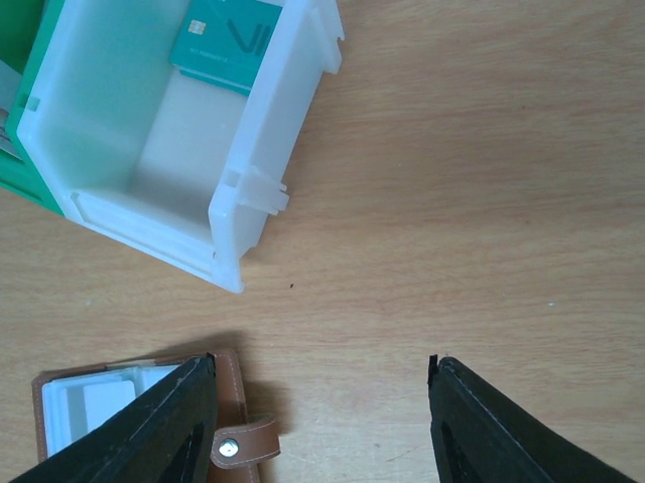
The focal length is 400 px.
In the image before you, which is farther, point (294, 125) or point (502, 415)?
point (294, 125)

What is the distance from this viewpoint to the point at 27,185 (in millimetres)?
239

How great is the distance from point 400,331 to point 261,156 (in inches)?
4.92

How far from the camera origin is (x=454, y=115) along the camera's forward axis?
22.9 centimetres

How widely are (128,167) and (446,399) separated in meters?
0.25

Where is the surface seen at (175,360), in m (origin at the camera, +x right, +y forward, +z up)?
(-0.091, 0.251, -0.078)

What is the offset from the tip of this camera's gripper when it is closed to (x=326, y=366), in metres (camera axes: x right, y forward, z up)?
(0.003, 0.139, -0.042)

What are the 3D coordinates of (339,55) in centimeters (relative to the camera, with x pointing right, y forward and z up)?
(1.1, 23.2, 10.8)

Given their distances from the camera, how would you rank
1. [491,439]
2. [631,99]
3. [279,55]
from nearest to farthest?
[491,439] → [279,55] → [631,99]

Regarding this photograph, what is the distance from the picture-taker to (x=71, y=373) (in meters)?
0.27

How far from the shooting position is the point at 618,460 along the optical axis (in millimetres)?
201

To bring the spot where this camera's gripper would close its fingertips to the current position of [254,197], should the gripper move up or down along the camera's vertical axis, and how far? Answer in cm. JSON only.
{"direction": "up", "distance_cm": 5.3}

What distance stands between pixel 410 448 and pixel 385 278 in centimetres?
9.7

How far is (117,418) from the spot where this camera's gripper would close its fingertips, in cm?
4.6

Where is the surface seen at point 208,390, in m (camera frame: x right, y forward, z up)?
(-0.026, 0.092, -0.036)

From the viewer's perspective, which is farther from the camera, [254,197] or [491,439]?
[254,197]

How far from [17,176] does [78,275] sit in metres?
0.07

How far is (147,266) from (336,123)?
0.15 meters

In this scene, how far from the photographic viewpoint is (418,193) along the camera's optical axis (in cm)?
23.0

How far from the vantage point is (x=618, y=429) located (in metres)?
0.20

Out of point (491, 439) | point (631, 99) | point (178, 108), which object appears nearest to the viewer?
point (491, 439)

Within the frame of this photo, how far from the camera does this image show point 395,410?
0.738 feet

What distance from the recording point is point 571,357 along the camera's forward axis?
20.8 centimetres

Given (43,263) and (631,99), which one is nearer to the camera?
(631,99)

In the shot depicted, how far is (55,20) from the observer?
193 millimetres

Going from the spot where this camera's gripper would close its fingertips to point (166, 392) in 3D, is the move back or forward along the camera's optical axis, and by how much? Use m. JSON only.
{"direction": "back", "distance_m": 0.023}

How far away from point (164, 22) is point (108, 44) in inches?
1.77
